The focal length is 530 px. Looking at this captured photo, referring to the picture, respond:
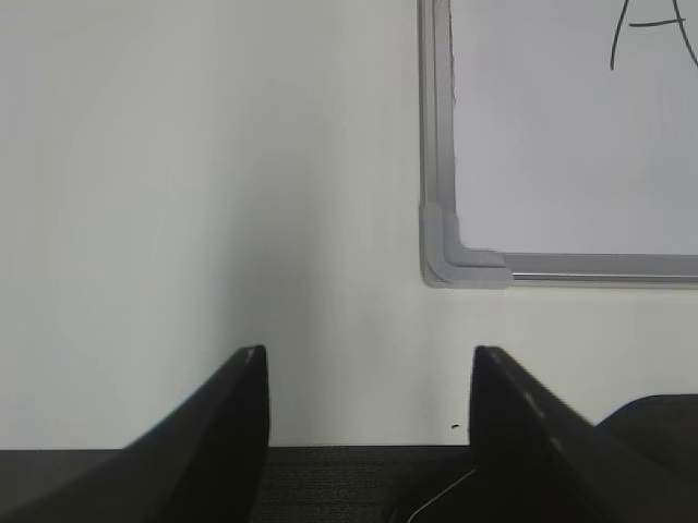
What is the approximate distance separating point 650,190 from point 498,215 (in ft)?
0.295

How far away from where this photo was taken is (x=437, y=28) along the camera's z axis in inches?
13.94

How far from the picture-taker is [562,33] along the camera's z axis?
350 millimetres

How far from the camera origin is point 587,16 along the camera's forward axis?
35.2 cm

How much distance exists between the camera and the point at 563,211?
317 millimetres

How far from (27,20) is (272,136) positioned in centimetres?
19.5

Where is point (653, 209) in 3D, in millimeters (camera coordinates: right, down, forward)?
(177, -20, 315)

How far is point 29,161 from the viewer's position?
1.120 ft

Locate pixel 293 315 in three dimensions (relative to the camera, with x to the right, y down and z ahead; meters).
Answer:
(-0.032, 0.041, 0.309)

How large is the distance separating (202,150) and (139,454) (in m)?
0.284

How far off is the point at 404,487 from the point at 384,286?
108mm

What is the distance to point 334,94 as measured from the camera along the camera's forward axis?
1.139 ft

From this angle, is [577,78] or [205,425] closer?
[205,425]

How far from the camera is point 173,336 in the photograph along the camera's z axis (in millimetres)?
308

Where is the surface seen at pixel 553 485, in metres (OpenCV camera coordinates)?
(0.028, 0.033, 0.073)

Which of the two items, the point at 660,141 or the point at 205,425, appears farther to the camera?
the point at 660,141

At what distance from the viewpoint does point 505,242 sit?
31.4cm

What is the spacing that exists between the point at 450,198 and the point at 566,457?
0.253 m

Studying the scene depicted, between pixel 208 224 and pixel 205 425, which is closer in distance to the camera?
pixel 205 425

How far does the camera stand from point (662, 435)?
0.932 feet

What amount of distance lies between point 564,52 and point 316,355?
0.246 metres
